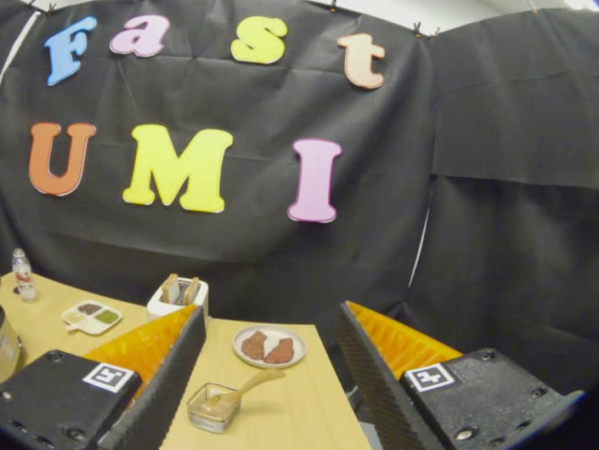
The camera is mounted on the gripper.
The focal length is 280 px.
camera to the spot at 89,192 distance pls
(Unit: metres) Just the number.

0.731

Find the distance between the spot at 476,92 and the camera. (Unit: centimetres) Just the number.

74.0

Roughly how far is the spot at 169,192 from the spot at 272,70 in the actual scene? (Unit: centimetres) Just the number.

61.1

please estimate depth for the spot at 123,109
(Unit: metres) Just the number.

0.723

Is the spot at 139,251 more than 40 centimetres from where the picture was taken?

yes

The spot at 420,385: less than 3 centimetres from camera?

no

